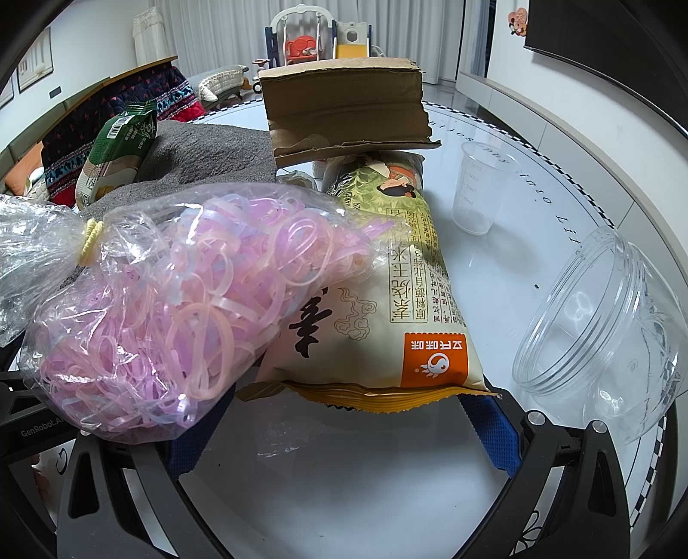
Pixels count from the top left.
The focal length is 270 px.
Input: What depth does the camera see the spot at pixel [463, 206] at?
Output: The spot at pixel [463, 206] has a depth from the camera of 15.8cm.
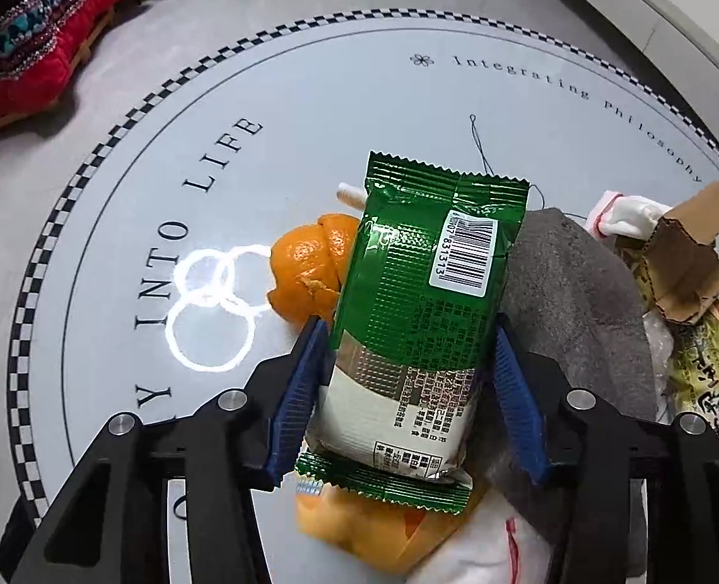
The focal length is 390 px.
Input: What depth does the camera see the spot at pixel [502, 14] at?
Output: The spot at pixel [502, 14] has a depth from the camera of 130.4cm.
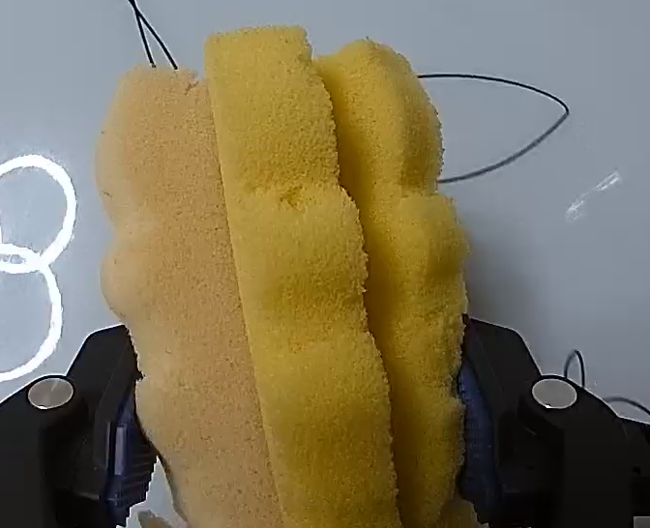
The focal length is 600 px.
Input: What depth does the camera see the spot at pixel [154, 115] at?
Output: The spot at pixel [154, 115] has a depth from the camera of 8.2cm.
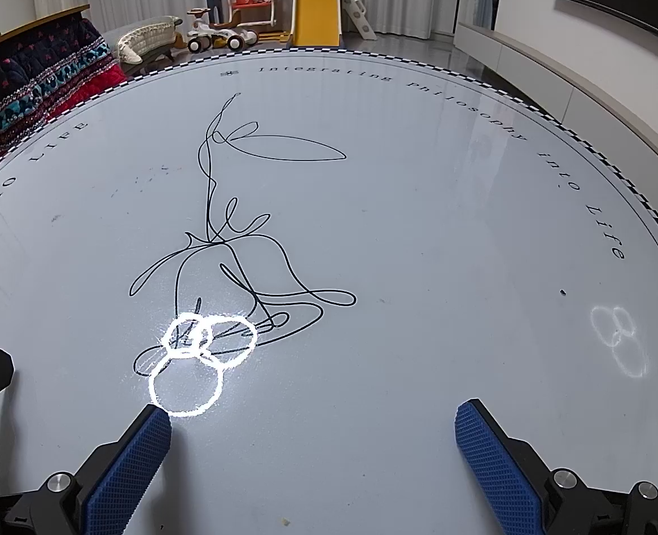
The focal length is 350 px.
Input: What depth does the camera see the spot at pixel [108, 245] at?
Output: The spot at pixel [108, 245] has a depth from the camera of 16.6cm.
